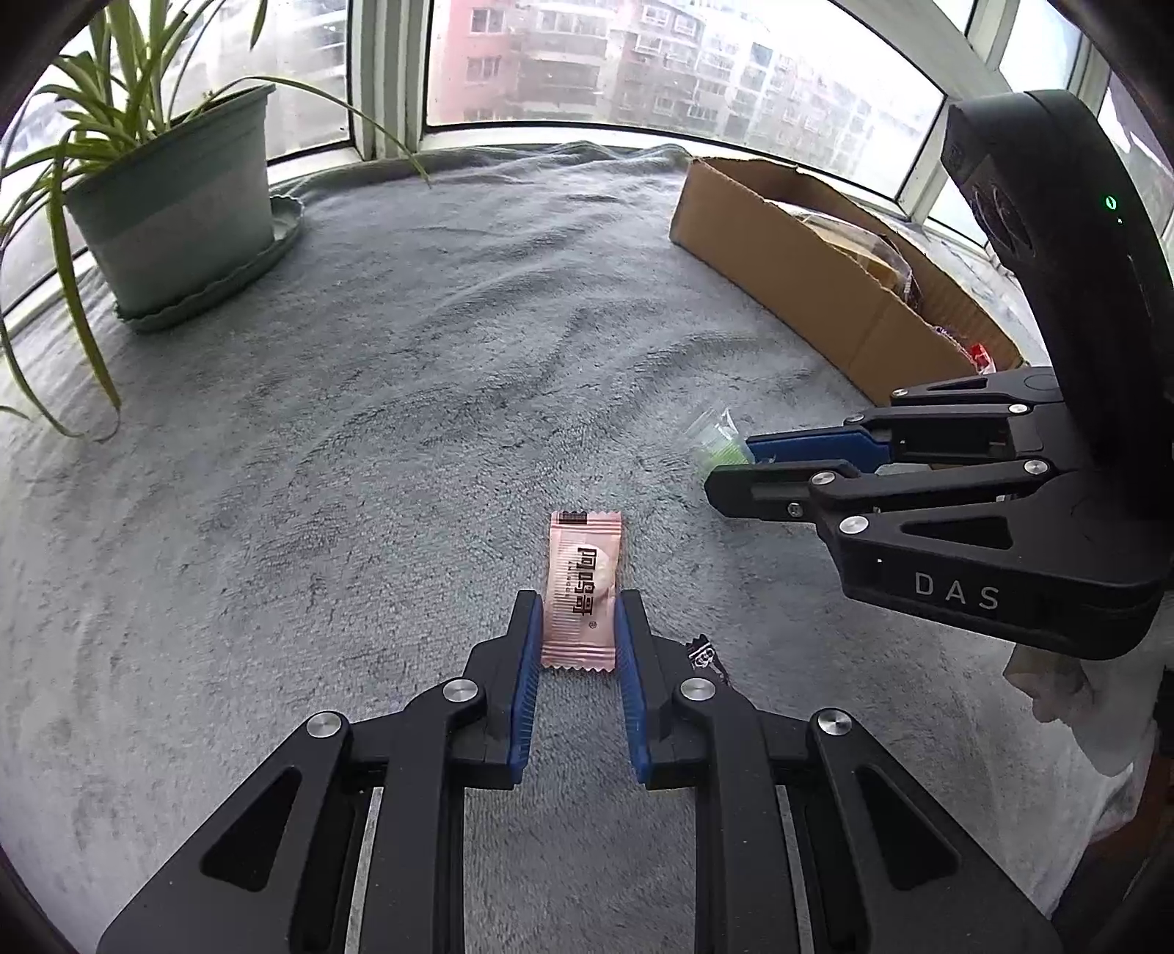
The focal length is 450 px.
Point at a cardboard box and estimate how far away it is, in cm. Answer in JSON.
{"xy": [727, 223], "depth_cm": 22.4}
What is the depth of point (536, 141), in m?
0.335
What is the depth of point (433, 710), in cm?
7.1
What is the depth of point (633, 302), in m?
0.217
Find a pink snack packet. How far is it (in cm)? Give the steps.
Position in the image: (585, 541)
Opposite edges: (577, 668), (584, 512)
Span in pixels = √((584 − 577)² + (668 − 512)²) = 156 px
Physical span ≈ 4.8 cm
Distance = focal length × physical span ÷ span in pixels = 450 × 4.8 ÷ 156 = 13.8 cm
